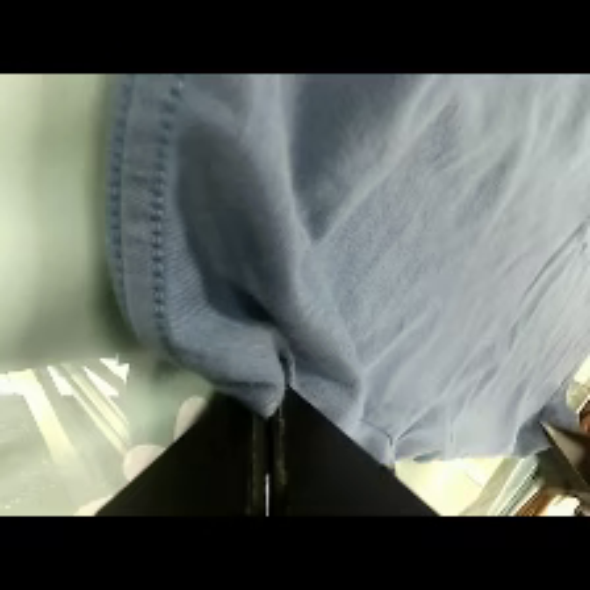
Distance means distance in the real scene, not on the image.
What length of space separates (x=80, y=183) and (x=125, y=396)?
6.4 cm

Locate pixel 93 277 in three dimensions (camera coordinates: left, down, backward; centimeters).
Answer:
(3.8, -0.6, -13.2)

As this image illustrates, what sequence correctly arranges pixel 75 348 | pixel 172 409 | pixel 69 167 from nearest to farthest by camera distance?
pixel 69 167 < pixel 75 348 < pixel 172 409

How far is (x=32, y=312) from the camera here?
0.415 feet

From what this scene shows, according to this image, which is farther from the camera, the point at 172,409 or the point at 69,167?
the point at 172,409

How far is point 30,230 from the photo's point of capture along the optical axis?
0.115 m

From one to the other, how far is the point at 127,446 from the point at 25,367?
0.051 meters

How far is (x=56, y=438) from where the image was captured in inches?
6.05

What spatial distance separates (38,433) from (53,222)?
56 mm

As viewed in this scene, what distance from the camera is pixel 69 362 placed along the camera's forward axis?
14.1cm

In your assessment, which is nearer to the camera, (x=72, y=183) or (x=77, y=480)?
(x=72, y=183)

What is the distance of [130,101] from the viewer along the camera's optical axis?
0.370 feet

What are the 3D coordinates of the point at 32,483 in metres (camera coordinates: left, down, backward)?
(0.060, 0.044, -0.157)

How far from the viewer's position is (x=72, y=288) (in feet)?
0.426

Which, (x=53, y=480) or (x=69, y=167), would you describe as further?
(x=53, y=480)

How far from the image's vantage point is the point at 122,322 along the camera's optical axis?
145mm

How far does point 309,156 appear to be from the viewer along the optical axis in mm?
148

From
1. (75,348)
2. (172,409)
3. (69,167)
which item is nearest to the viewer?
(69,167)

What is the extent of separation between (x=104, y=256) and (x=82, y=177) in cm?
1.9

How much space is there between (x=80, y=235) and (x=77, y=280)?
0.42 inches

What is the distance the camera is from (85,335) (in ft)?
0.460

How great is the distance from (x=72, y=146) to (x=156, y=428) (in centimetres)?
9.2

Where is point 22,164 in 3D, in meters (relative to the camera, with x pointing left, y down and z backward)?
(0.043, -0.024, -0.107)
